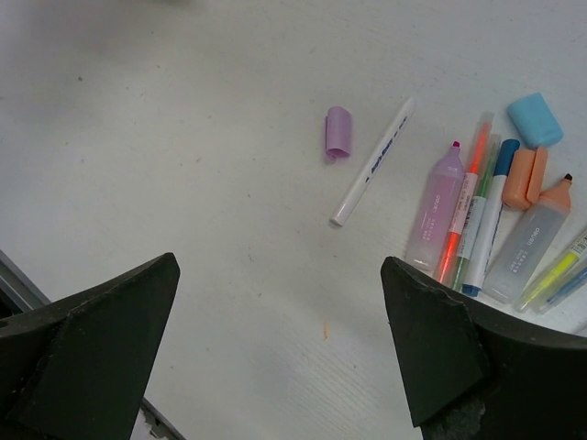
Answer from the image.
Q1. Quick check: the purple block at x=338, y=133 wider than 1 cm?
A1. yes

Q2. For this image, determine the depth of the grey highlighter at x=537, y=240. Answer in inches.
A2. 9.8 in

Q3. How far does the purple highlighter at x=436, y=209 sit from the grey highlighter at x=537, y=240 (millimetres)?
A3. 71 mm

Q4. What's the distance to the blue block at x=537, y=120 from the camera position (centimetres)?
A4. 26.0 cm

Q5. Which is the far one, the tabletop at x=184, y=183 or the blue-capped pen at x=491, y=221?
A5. the tabletop

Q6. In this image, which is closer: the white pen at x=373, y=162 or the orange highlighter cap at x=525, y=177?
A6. the orange highlighter cap

